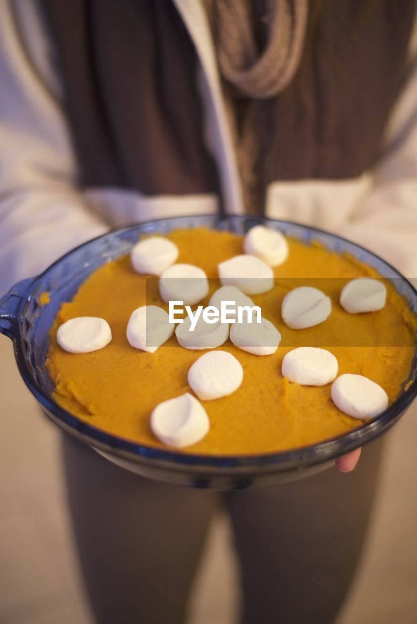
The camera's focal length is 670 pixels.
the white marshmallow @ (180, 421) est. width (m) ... 0.034
